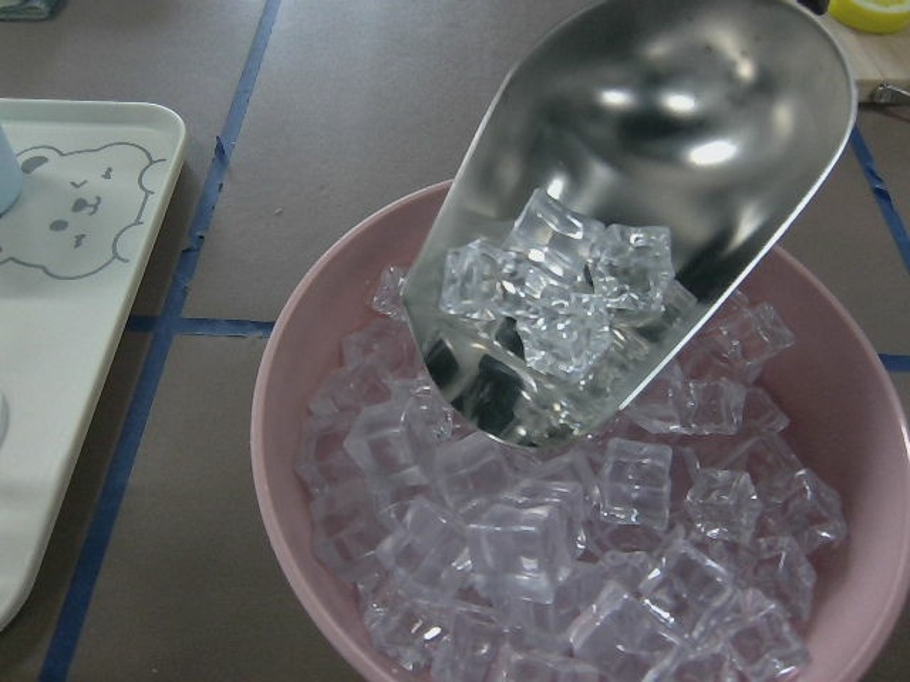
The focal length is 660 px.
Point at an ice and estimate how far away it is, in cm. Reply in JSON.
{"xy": [636, 469], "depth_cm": 23.1}
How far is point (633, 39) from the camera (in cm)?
19.7
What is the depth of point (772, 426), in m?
0.246
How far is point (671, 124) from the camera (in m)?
0.199
